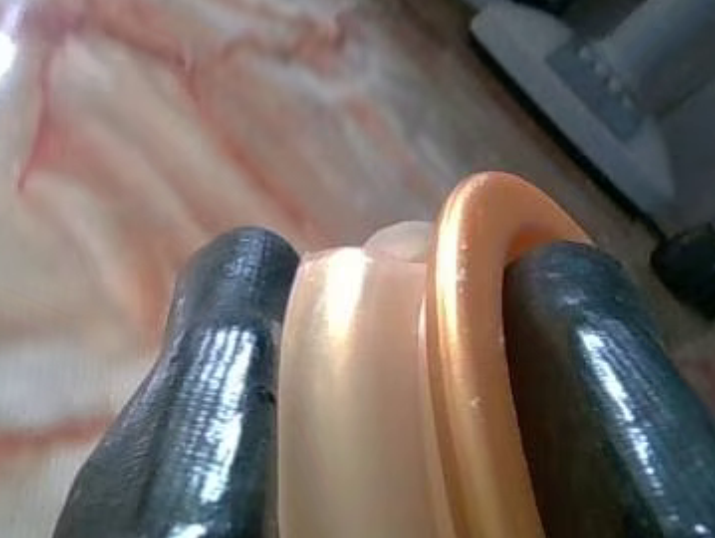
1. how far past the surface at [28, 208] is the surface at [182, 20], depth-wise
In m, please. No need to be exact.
Roughly 0.12 metres.
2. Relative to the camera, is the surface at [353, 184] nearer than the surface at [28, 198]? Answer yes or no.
no
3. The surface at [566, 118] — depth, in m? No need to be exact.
Looks like 0.63 metres.
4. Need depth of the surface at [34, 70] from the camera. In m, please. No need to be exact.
Depth: 0.21 metres.
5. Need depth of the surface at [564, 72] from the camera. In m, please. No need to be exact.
Estimated at 0.64 metres.
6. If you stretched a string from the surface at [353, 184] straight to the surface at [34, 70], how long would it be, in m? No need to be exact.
Roughly 0.13 metres in a straight line.
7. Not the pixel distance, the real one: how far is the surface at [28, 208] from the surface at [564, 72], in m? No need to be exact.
It's about 0.54 metres.
